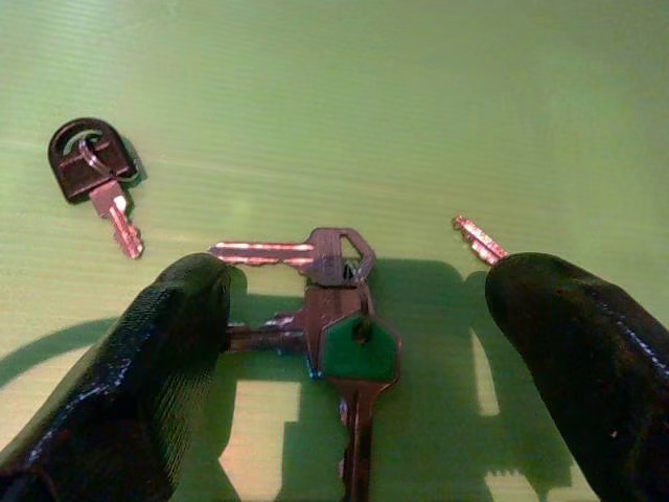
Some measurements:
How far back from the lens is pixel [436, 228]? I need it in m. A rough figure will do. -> 0.13 m or so.
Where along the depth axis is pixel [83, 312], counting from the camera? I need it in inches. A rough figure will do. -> 4 in, roughly.
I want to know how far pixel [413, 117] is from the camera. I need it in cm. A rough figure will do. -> The depth is 15 cm.
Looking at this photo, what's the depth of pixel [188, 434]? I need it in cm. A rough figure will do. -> I'd estimate 7 cm.
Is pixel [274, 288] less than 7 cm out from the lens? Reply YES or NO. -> NO.
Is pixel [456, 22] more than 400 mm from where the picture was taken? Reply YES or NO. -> NO.
